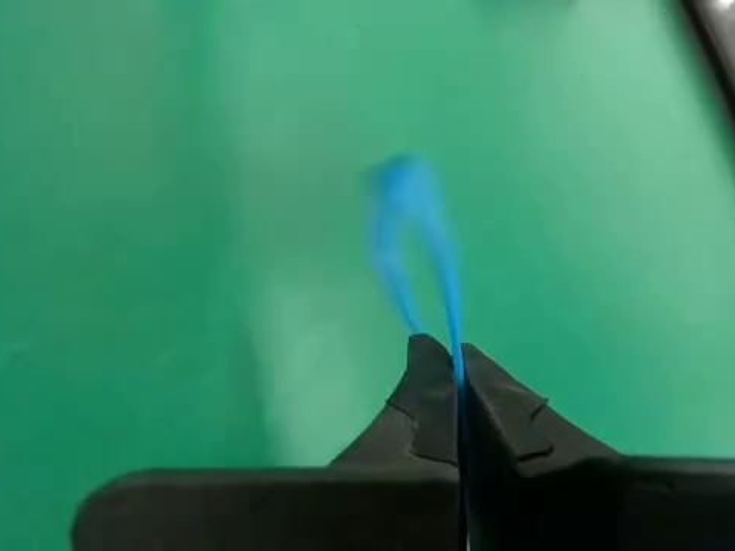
How far from the camera would you say point <657, 273> is? Use millimeters. Roughly is fine. Tell me briefly.
About 293 mm from the camera.
How much extra distance from the camera does point <694, 208> have compared with point <296, 144>? Use millimeters. Roughly is fine. Tell me briefly.
I'd say 90 mm.
which of point <625, 397> and point <732, 348> does the camera see from farther away
Tell me briefly.
That would be point <732, 348>.
